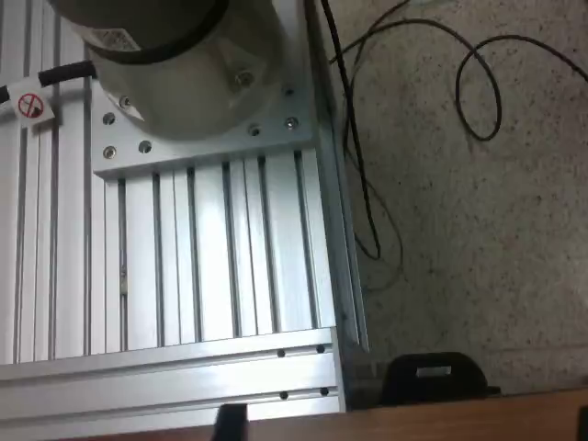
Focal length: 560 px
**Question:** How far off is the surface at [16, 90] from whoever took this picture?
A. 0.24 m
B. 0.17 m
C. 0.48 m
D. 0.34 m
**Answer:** C. 0.48 m

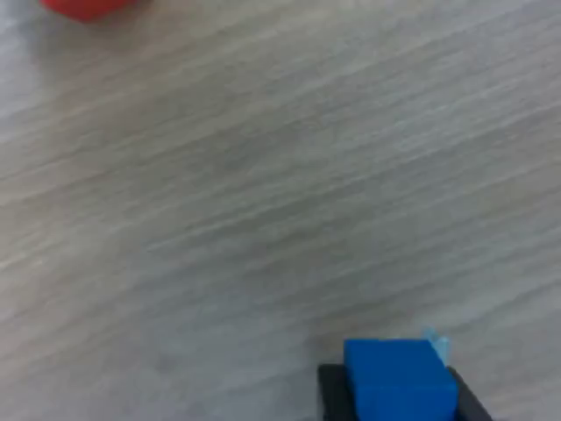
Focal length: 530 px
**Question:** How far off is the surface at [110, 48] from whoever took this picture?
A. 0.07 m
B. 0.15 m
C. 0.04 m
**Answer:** B. 0.15 m

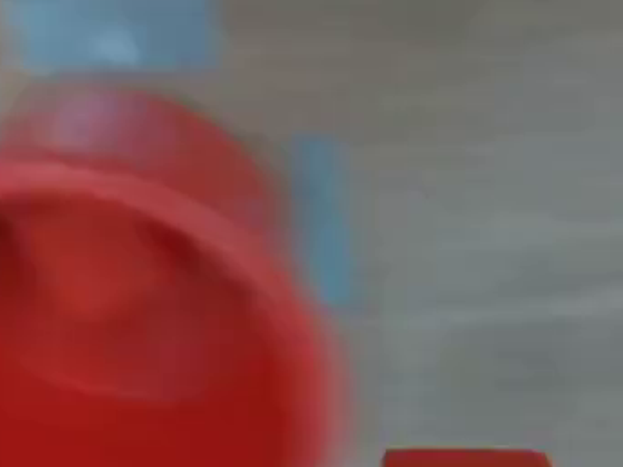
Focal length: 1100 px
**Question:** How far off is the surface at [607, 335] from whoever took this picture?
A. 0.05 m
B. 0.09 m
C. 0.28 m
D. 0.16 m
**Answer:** C. 0.28 m

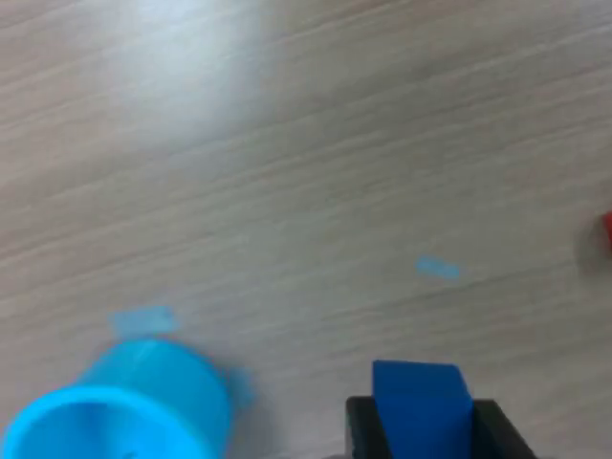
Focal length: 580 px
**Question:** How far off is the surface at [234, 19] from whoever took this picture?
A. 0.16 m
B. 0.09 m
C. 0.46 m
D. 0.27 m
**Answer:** D. 0.27 m

